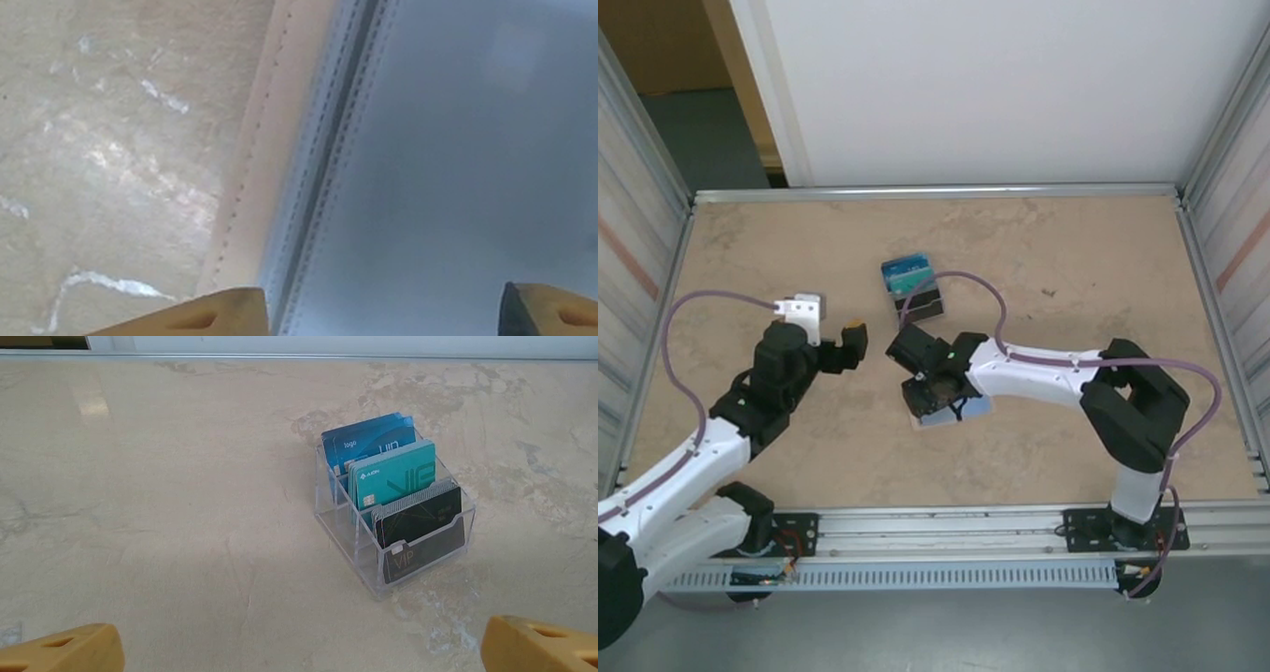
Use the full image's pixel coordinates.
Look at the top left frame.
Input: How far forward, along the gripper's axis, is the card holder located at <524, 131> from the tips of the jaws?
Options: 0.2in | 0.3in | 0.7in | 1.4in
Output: 1.4in
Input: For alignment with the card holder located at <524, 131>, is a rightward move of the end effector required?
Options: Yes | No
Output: Yes
